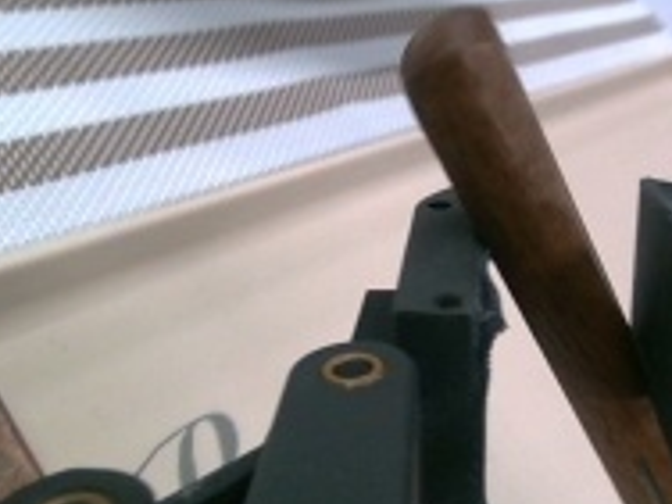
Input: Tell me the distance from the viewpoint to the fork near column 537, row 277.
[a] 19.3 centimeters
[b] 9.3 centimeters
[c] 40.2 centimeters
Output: b
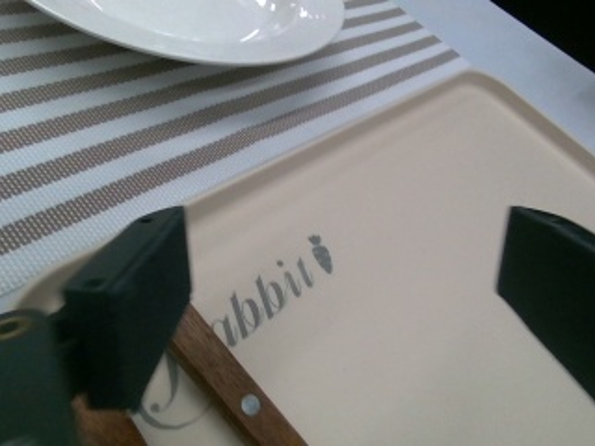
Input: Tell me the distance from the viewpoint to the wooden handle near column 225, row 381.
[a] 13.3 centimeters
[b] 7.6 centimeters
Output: a
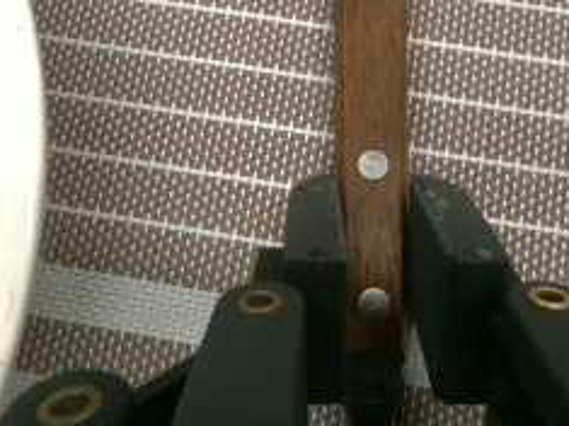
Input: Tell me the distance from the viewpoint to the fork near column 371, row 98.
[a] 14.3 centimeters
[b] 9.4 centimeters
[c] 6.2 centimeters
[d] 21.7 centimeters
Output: b
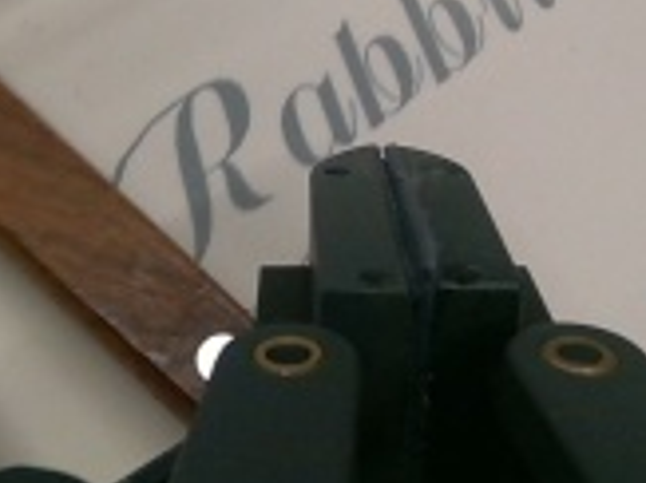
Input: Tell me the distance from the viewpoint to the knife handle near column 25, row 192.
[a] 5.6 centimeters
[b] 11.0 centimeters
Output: b
